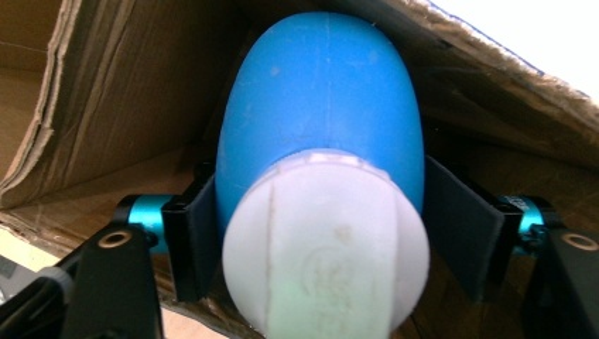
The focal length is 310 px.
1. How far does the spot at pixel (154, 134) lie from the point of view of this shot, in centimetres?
about 15.3 centimetres
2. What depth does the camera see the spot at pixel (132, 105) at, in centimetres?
about 11.8 centimetres
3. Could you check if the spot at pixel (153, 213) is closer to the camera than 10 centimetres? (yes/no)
yes
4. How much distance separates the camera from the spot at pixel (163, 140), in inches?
about 6.6 inches
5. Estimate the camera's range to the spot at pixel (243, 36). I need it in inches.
about 8.7 inches
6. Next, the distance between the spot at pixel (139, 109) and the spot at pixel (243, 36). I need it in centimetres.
about 12.4 centimetres
